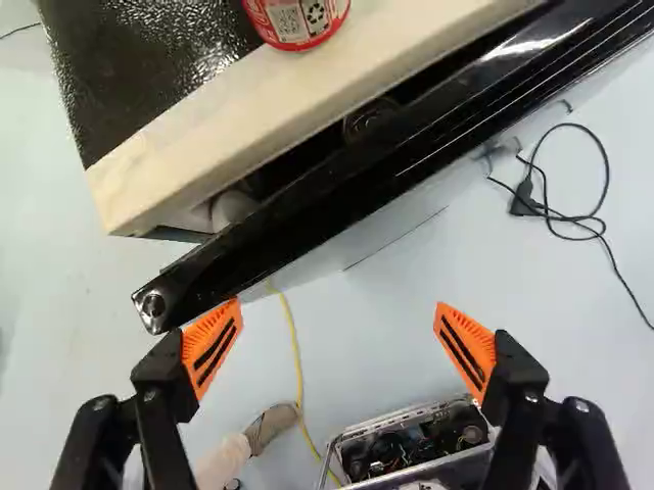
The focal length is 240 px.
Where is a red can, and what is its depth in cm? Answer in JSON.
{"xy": [296, 20], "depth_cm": 11.8}
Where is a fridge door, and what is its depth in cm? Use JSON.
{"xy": [296, 219], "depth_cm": 15.5}
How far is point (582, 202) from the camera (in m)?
0.819
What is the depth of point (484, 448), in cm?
56.5
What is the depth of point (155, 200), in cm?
15.6
